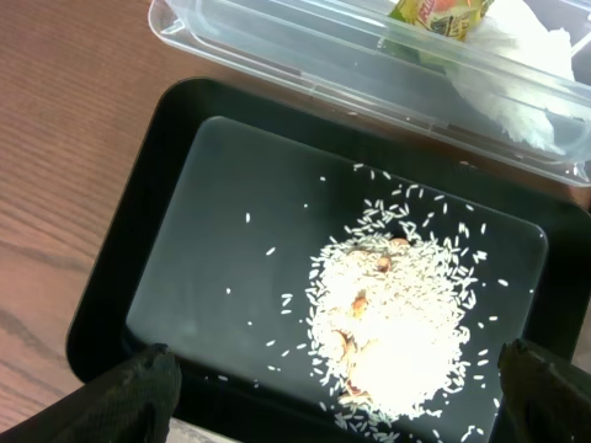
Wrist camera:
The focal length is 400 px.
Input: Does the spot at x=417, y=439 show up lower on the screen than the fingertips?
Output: yes
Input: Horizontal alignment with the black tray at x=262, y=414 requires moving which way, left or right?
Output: left
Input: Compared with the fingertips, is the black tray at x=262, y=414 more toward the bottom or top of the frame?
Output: bottom
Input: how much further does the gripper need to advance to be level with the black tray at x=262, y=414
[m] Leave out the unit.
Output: 0.099
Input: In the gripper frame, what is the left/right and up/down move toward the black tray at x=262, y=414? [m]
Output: left 0.045, down 0.144
